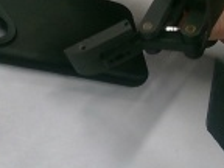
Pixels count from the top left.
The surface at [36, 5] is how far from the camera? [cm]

Roughly 22.8cm.

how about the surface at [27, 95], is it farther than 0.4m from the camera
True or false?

False

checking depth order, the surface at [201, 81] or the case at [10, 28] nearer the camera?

I'd say the case at [10, 28].

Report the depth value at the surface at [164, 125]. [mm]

About 241mm from the camera.

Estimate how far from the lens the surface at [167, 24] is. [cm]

About 19.0cm.

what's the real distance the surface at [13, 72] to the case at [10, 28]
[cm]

~2.7cm

